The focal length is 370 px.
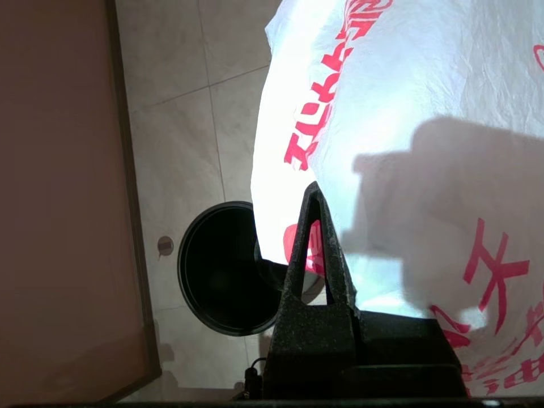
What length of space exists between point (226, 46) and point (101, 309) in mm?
783

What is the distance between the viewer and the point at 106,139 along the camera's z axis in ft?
3.609

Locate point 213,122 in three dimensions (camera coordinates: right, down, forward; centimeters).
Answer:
(-16.3, -23.0, 104.7)

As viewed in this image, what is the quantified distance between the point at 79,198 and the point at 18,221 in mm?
160

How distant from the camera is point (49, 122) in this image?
96.5 cm

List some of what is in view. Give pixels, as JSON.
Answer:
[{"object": "new bag", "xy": [452, 170]}]

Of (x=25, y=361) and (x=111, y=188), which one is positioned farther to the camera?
(x=111, y=188)

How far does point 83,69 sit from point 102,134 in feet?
0.609

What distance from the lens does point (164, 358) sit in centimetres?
109.9

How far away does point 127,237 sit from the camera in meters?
1.102

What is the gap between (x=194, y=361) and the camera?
41.55 inches

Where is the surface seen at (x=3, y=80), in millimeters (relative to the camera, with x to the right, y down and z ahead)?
(-611, -282, 889)

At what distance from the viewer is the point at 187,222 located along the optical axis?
3.525 ft

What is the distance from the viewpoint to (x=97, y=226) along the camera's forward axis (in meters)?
1.027

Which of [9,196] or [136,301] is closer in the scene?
[9,196]

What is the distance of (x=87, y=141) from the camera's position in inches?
41.30

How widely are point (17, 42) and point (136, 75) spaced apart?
30.3cm

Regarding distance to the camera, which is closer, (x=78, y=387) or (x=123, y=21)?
(x=78, y=387)
